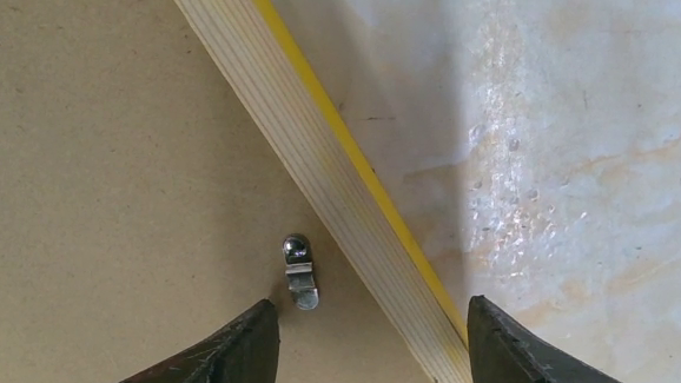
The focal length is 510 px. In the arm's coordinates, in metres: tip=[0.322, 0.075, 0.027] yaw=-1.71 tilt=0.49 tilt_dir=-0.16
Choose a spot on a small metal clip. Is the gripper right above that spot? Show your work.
Small metal clip: at (297, 253)
Going straight down, the gripper lands at: (373, 307)
Error right in the picture ≈ -0.022 m
Error up in the picture ≈ 0.014 m
Picture right, in the arm's axes = (cos(yaw), sin(yaw)) = (cos(-1.71), sin(-1.71)) = (-0.139, -0.990)
Picture up, in the arm's axes = (-sin(yaw), cos(yaw)) = (0.990, -0.139)
Move = error right × picture right + error up × picture up = -0.022 × (-0.139, -0.990) + 0.014 × (0.990, -0.139) = (0.017, 0.020) m
New position = tip + move = (0.322, 0.075) + (0.017, 0.020) = (0.339, 0.095) m
Length of the move = √(0.017² + 0.020²) = 0.026 m
Lined up (within 0.02 m)? 0.026 ≥ 0.02, so no
